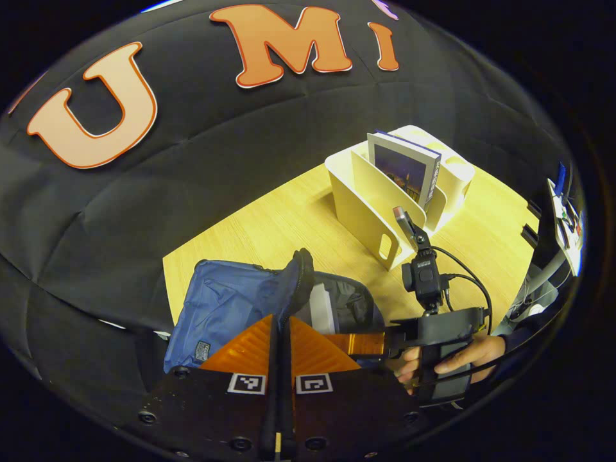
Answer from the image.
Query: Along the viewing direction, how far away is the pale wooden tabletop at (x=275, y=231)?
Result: About 58.9 centimetres from the camera.
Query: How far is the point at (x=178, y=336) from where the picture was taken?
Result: About 27.8 centimetres.
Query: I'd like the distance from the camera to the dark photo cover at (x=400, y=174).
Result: Approximately 40.9 centimetres.
